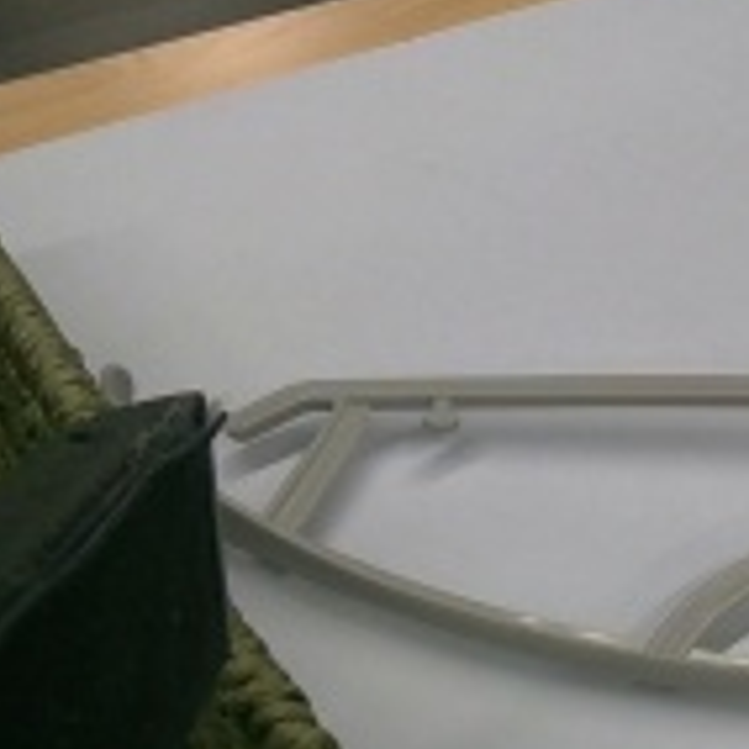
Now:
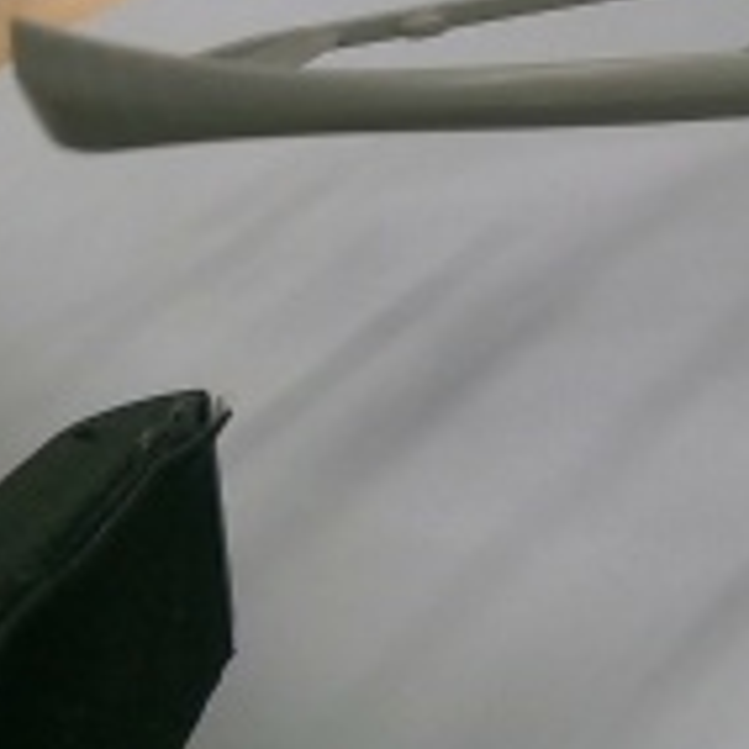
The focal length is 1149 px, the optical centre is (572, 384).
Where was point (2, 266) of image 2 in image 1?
[151, 282]
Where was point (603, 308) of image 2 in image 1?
[723, 455]
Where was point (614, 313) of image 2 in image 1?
[733, 463]
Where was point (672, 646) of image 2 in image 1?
out of view
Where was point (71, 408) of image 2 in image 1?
hidden
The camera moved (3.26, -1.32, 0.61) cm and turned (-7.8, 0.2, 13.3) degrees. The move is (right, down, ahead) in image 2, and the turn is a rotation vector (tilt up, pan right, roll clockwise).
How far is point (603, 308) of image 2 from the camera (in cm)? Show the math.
Match in image 1: (723, 455)
Lens distortion: small
Without the rotation = (723, 455) rotated by (7.8, -0.2, -13.3) degrees = (714, 263)
Shift in x = 714 − 603 = 111 px
Pixels from centre = 714 − 572 = 142 px
Depth = (focal length × move right − pixels from centre × move ahead) / shift = (1149 × 3.26 − 142 × 0.61) / 111 = (3745.74 − 86.62) / 111 = 3659.12 / 111 = 33.0 cm
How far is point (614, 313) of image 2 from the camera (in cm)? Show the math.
Match in image 1: (733, 463)
Lens distortion: small
Without the rotation = (733, 463) rotated by (7.8, -0.2, -13.3) degrees = (725, 269)
Shift in x = 725 − 614 = 111 px
Pixels from centre = 725 − 572 = 153 px
Depth = (focal length × move right − pixels from centre × move ahead) / shift = (1149 × 3.26 − 153 × 0.61) / 111 = (3745.74 − 93.33) / 111 = 3652.41 / 111 = 32.9 cm
